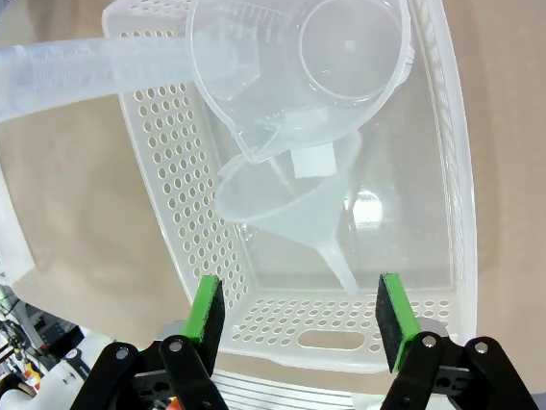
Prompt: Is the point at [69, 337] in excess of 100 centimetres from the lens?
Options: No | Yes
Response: Yes

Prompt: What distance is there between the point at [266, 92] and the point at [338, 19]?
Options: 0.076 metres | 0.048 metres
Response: 0.076 metres

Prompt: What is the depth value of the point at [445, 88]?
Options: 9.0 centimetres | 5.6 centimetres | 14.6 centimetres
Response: 14.6 centimetres

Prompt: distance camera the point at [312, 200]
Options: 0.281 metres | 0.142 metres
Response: 0.281 metres

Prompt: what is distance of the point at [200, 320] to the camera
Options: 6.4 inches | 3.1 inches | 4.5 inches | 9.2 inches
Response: 4.5 inches

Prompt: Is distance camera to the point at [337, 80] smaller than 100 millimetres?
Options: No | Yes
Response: No

